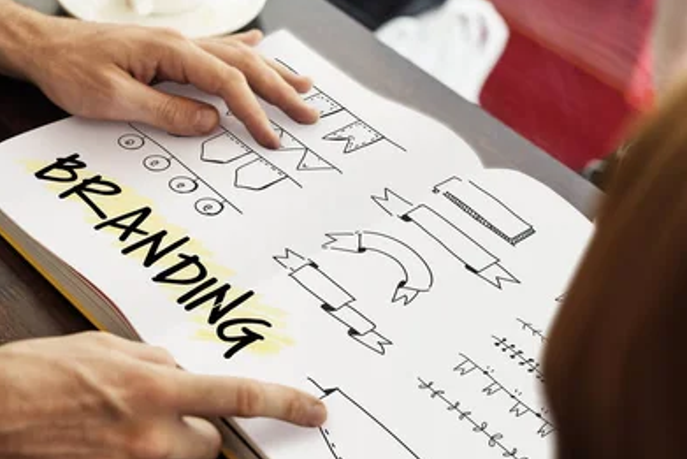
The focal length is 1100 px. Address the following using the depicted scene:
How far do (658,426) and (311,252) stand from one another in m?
0.40

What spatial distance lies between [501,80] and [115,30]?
74 cm

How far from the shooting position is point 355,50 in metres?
0.93

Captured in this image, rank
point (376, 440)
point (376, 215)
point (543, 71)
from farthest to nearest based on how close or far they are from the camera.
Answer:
point (543, 71)
point (376, 215)
point (376, 440)

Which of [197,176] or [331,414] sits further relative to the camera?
[197,176]

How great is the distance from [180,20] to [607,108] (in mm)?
650

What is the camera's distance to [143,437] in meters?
0.62

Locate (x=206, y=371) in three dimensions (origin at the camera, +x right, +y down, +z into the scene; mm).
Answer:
(-81, 84, 653)

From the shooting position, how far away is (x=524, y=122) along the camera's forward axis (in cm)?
139

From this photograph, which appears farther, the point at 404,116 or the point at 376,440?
the point at 404,116

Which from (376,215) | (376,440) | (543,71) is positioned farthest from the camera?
(543,71)

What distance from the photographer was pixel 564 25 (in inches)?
57.1

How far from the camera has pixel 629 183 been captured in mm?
370

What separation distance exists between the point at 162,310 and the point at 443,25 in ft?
3.92

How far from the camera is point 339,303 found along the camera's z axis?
0.70m

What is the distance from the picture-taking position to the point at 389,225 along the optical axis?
0.76m

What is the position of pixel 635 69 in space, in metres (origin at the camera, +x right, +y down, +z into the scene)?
(0.36, -0.20, 1.38)

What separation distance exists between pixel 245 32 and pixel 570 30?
639 mm

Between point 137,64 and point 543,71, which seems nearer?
point 137,64

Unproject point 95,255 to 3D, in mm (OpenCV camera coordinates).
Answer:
(-160, 17, 710)

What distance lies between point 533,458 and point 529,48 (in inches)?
36.7

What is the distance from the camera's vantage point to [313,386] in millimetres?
653

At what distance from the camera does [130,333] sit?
0.68 m
